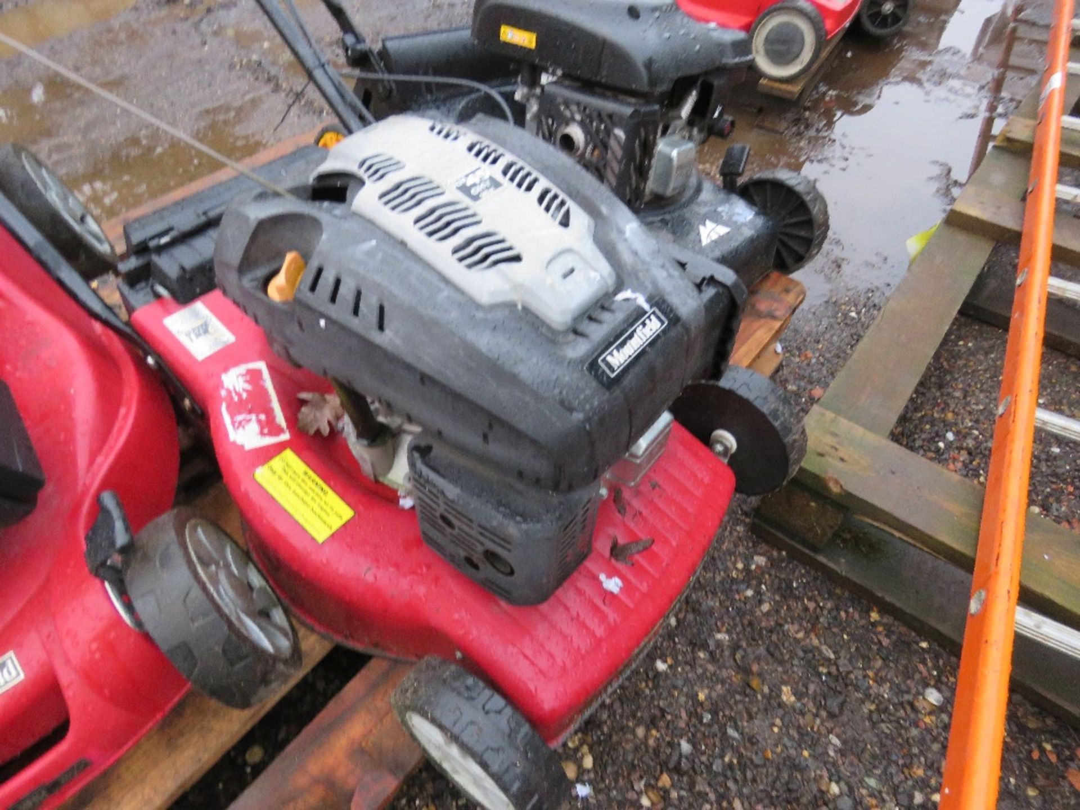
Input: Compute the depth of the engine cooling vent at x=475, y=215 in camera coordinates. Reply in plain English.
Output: 69.0 cm or so.
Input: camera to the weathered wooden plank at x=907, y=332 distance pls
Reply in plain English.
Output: Depth: 123.4 cm.
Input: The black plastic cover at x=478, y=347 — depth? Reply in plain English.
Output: I'd say 63.0 cm.
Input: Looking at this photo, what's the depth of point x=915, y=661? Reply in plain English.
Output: It's about 109.8 cm away.
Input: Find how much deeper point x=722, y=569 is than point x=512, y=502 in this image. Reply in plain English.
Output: 47.1 cm farther.
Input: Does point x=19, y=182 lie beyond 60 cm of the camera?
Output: Yep.
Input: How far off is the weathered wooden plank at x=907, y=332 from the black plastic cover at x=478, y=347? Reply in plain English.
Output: Straight line: 79.1 cm.
